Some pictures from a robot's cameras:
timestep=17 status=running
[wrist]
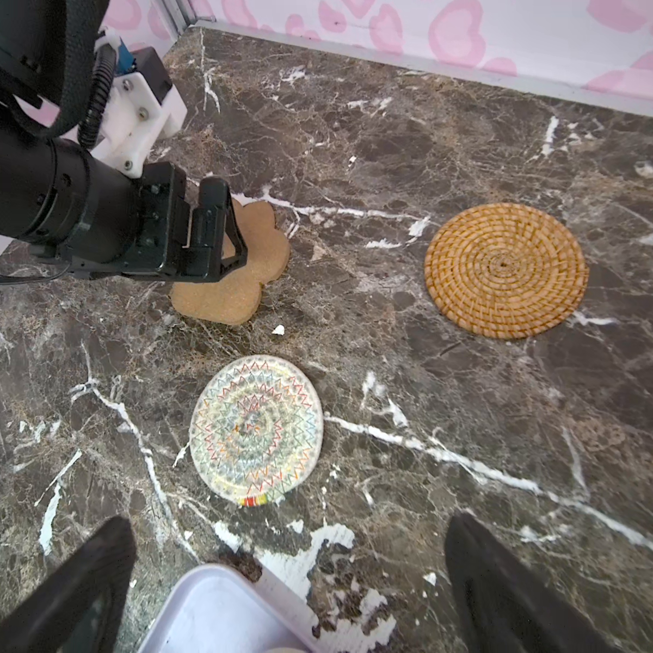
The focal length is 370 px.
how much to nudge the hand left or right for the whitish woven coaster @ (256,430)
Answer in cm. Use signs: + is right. -2.0
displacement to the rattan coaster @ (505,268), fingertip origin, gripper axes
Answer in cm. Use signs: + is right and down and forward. (+16.6, +0.0, +19.8)
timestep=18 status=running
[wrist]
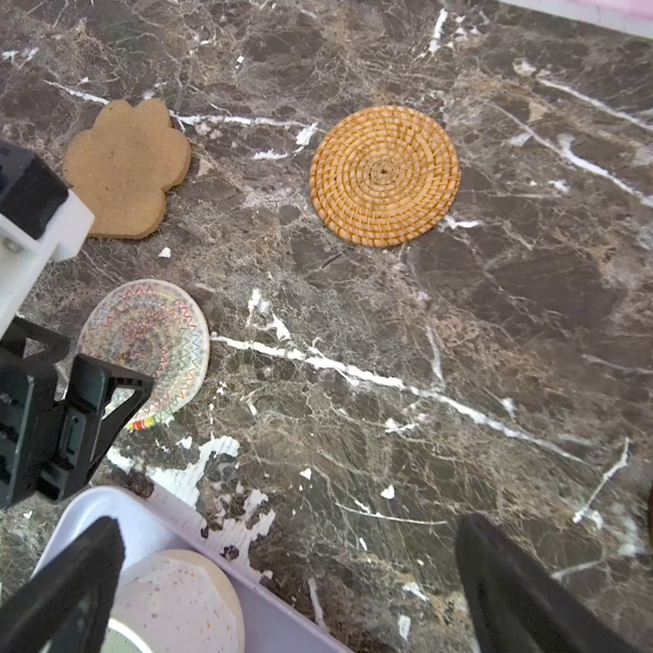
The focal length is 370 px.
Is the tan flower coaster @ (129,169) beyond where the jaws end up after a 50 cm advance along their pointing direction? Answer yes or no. no
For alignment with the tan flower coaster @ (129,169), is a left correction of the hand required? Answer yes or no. yes
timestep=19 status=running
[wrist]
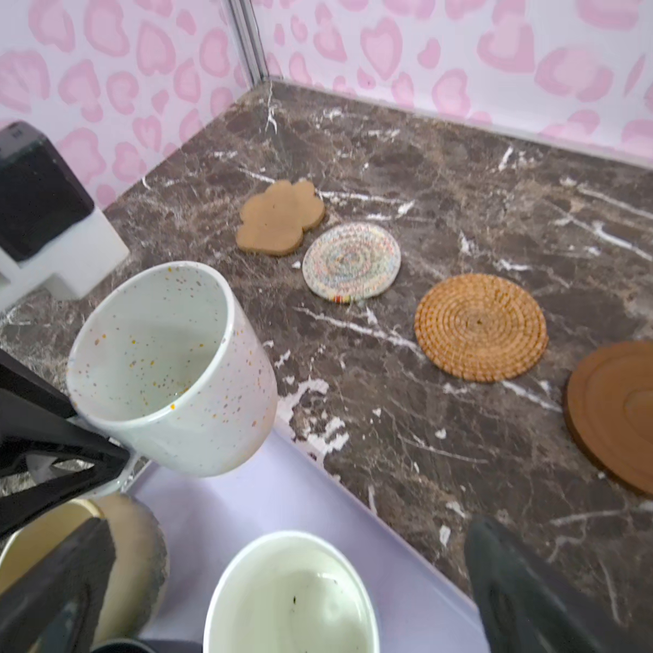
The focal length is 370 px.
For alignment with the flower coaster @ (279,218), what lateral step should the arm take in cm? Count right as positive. -0.3
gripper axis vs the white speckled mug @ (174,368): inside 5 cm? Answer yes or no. no
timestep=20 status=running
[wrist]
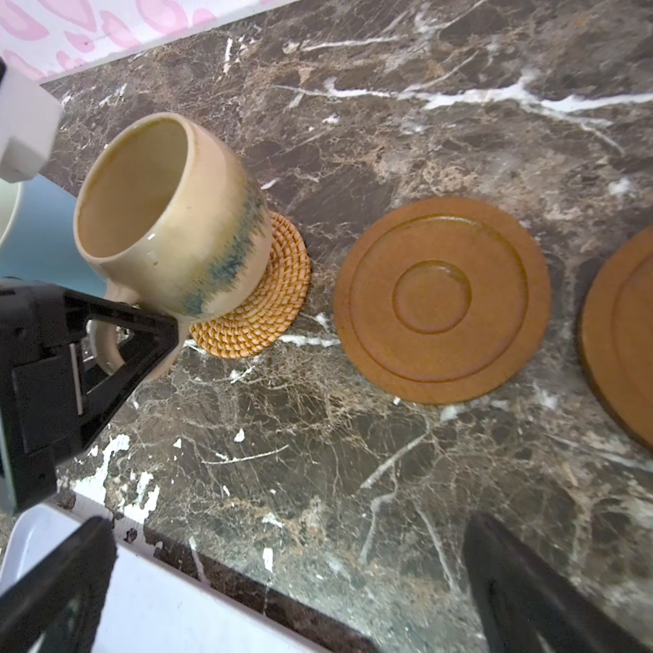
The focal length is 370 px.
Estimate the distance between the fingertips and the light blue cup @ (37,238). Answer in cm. 23.4
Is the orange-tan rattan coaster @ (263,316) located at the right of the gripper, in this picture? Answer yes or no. no
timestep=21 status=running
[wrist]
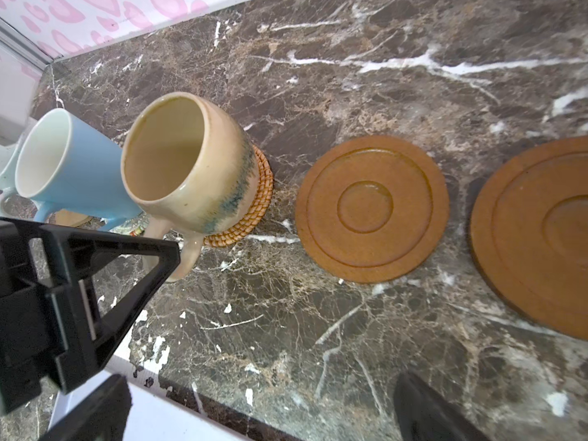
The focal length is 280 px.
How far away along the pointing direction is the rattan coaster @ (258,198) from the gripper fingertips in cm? 16.6
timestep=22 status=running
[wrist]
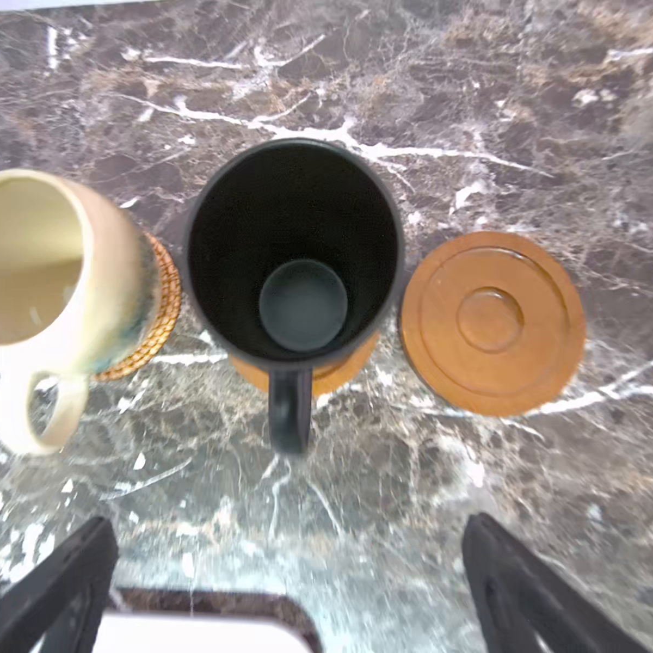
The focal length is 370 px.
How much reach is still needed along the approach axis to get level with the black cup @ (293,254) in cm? 17.0
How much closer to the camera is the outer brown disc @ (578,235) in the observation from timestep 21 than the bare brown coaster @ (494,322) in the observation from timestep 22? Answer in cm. 7.4
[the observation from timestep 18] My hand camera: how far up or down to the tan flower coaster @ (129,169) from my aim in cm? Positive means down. -5.9
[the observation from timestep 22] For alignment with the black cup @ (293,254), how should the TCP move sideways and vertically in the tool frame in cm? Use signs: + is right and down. (+0.7, -1.9)
